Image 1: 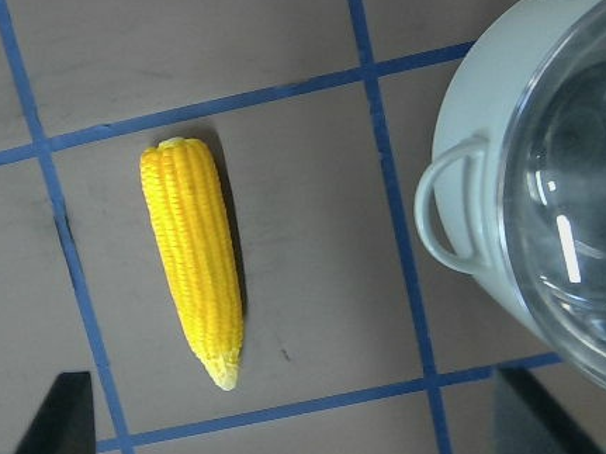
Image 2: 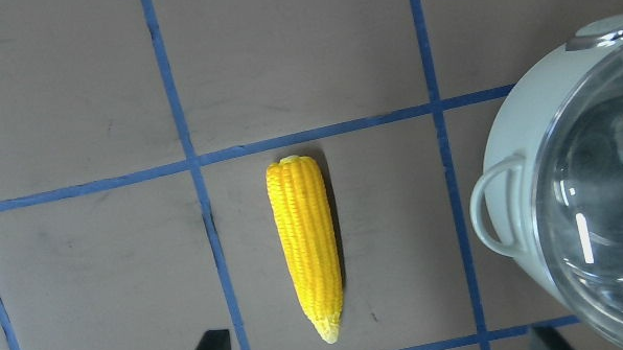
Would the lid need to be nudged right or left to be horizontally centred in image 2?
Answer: Left
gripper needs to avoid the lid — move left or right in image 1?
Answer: Left
